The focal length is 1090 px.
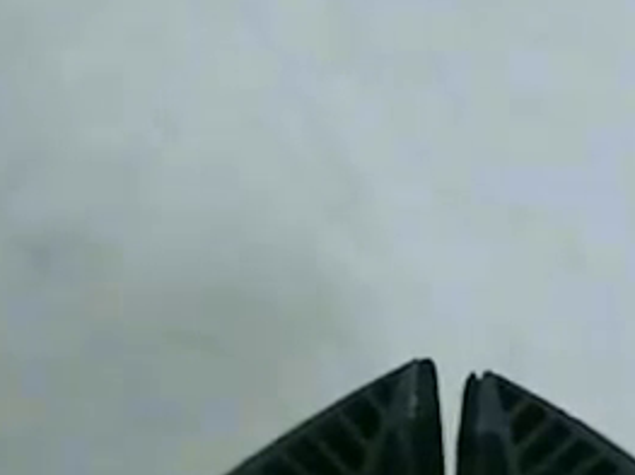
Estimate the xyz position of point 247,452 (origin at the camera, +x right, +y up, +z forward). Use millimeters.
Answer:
(-11, -34, 174)

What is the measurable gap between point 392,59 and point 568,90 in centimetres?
2.6

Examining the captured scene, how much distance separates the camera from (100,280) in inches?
6.87

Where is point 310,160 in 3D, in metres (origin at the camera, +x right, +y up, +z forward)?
(-0.001, 0.012, 0.165)

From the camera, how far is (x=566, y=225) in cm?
15.8

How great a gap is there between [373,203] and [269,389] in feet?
0.110

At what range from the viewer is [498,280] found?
16.2 cm

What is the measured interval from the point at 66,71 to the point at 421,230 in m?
0.058

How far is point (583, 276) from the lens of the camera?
159mm

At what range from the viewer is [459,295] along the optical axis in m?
0.163

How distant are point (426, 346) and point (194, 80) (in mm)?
53

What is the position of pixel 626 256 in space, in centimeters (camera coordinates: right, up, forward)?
(4.6, -0.3, 15.7)

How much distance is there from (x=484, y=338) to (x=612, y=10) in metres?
0.052

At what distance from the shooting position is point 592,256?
158mm

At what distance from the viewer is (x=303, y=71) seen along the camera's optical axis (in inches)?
6.41

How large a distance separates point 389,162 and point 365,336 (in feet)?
0.089

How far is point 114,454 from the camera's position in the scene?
179 millimetres

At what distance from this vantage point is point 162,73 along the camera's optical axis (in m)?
0.167
